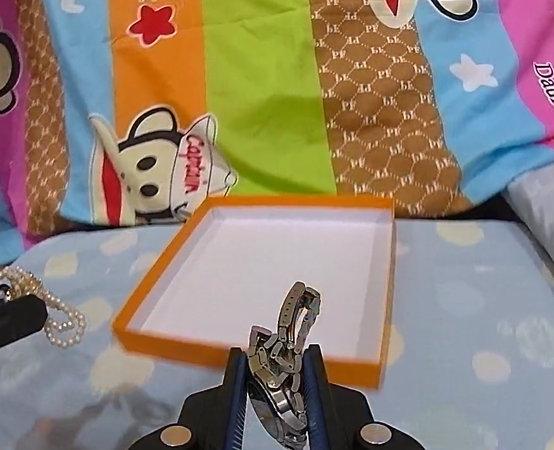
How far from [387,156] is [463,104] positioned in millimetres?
126

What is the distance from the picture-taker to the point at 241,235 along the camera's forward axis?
0.416m

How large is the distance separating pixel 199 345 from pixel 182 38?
0.417 metres

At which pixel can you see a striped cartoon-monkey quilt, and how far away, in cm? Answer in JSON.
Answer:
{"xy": [273, 28], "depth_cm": 47.2}

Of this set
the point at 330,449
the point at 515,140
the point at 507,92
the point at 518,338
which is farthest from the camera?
the point at 507,92

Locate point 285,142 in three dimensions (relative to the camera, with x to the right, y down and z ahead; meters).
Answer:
(0.011, -0.102, 0.478)

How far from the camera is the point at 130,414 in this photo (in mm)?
244

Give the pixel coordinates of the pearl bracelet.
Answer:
(55,311)

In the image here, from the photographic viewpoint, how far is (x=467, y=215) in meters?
0.410

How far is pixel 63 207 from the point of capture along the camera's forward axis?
527 mm

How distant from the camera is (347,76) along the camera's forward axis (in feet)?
1.508

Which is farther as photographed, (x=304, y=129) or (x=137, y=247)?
(x=304, y=129)

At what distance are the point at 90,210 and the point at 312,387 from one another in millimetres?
519

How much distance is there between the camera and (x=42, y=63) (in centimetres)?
53.6

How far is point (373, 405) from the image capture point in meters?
0.227

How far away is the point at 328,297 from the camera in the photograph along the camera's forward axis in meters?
0.319

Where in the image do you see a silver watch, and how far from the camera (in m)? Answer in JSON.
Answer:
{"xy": [283, 345], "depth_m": 0.118}

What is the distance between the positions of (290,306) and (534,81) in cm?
52.6

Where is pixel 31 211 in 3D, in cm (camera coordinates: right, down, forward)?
(-40.4, -3.2, 55.9)

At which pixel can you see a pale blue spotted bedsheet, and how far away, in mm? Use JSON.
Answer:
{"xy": [494, 345], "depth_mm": 247}

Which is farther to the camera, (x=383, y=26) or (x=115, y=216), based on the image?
(x=115, y=216)
